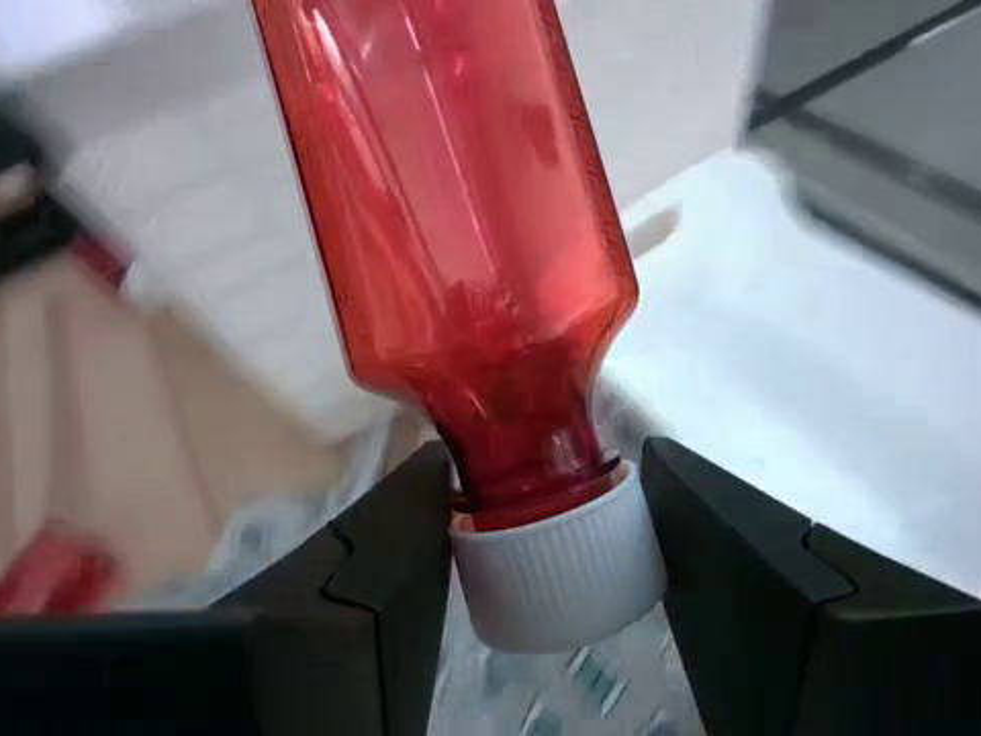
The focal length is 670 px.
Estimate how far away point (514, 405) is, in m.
0.09
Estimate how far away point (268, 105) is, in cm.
21.1
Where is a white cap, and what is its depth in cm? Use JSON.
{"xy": [546, 577], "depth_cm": 8.4}
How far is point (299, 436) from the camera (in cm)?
36.3
